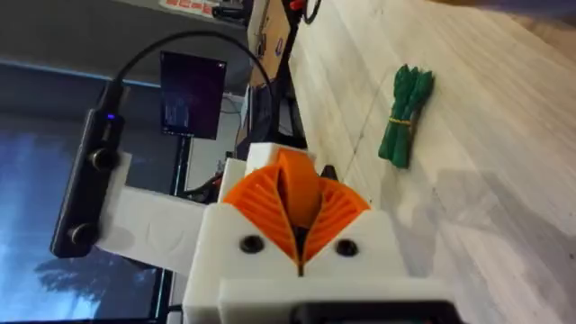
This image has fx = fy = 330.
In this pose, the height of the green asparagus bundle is 1.1 inches.
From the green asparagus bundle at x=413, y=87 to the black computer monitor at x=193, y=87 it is 73.2 inches.
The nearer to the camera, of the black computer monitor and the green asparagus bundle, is the green asparagus bundle.
